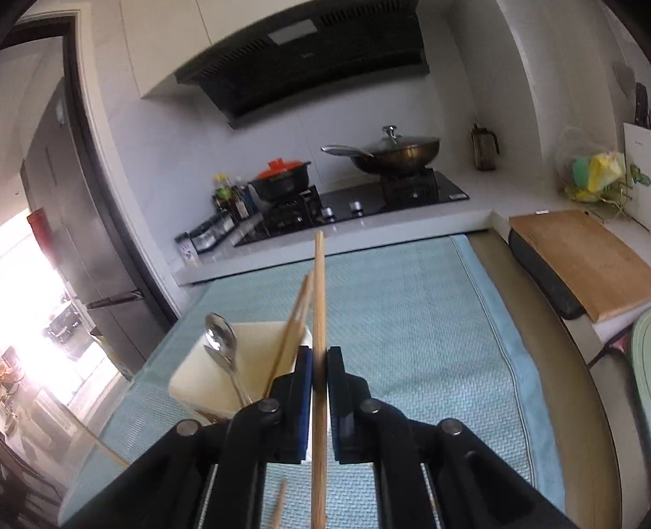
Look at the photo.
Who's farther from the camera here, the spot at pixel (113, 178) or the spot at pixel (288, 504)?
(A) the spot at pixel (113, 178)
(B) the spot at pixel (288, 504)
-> (A)
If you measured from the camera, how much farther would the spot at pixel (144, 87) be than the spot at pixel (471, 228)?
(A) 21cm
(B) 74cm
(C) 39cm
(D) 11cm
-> (D)
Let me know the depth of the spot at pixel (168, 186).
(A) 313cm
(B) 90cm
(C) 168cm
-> (B)
